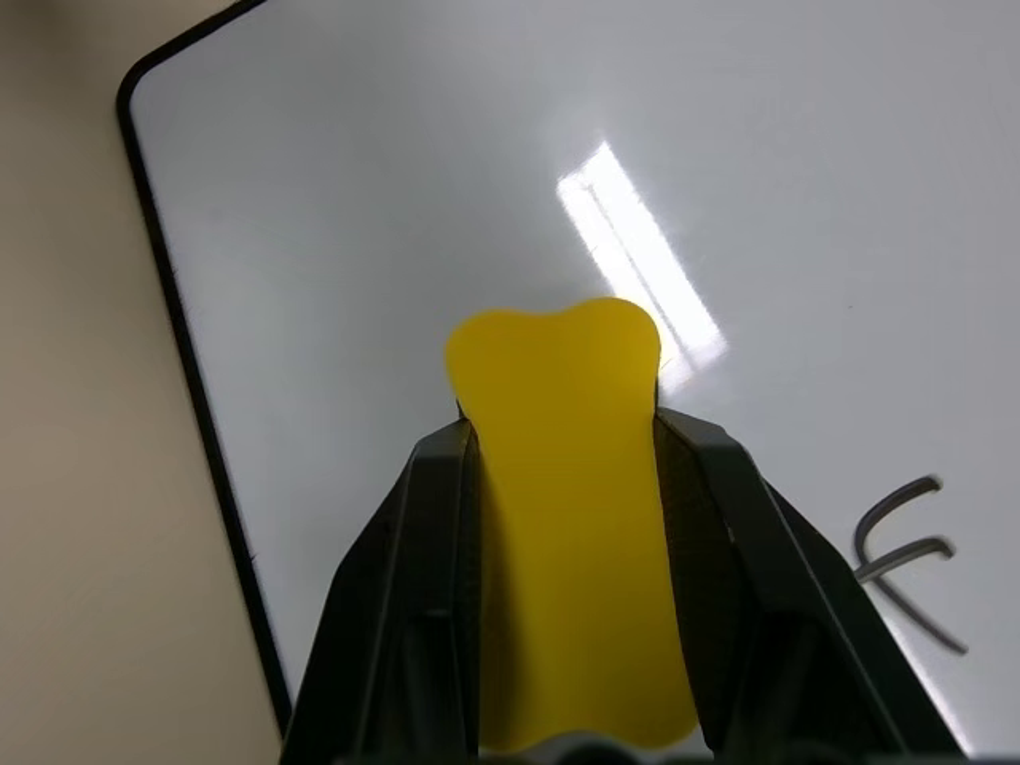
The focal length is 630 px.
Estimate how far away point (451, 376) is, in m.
0.099
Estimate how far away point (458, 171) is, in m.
0.145
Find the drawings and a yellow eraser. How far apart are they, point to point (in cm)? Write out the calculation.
Drawings: pixel (907, 550), depth ≈ 10.8 cm
Yellow eraser: pixel (553, 384), depth ≈ 9.5 cm
Offset across the image ≈ 6.9 cm
Depth offset = 10.8 - 9.5 = 1.3 cm
Total distance = √(offset across the image² + depth offset²) = √(6.9² + 1.3²) = 7.0 cm
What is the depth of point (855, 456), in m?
0.114
